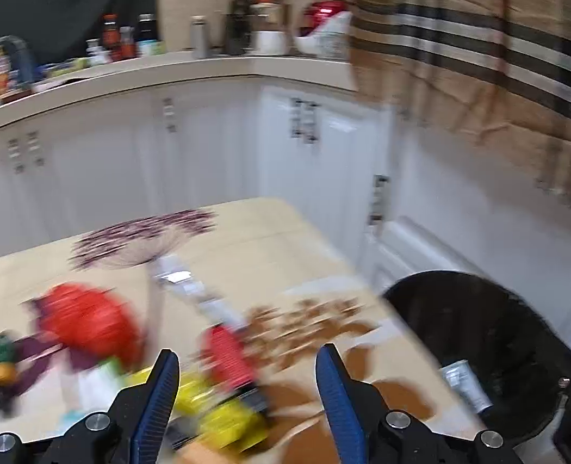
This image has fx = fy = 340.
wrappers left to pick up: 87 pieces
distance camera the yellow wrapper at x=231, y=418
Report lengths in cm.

16.1 cm

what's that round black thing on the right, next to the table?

it looks like an open black bin or bucket.

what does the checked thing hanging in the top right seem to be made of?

it seems to be made of fabric.

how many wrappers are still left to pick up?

there are 87 pieces left to pick up.

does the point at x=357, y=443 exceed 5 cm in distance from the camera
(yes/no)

yes

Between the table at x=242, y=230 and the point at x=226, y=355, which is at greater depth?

the table

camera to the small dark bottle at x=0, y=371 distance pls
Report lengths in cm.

16.2 cm

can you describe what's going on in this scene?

it's a blurry view of a kitchen with a pale, patterned table covered in colourful crumpled items that look like wrappers or packets. behind it there are white cabinets and a curved counter with bottles and other things on top. the tips of a gripper show at the bottom of the view.

